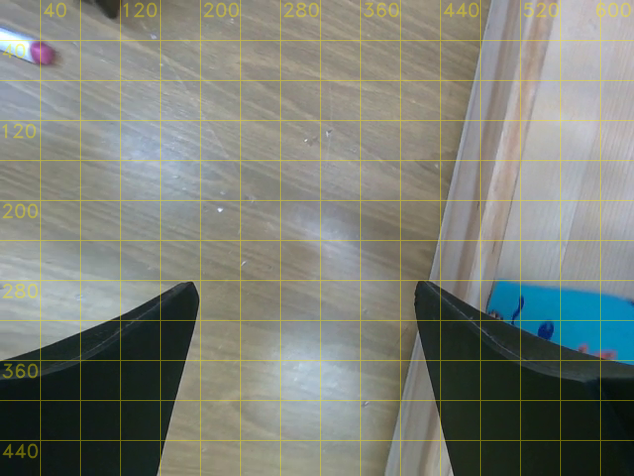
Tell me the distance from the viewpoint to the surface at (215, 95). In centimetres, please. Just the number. 24.8
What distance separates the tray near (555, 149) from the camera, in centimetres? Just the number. 28.4
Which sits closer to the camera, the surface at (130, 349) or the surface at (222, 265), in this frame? surface at (130, 349)
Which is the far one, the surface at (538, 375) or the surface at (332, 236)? surface at (332, 236)
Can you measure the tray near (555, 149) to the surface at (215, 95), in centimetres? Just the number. 24.4
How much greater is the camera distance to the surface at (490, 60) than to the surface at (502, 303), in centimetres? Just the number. 3.7
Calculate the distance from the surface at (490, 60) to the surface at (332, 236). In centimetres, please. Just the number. 15.8
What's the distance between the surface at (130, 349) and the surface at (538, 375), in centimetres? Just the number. 9.1
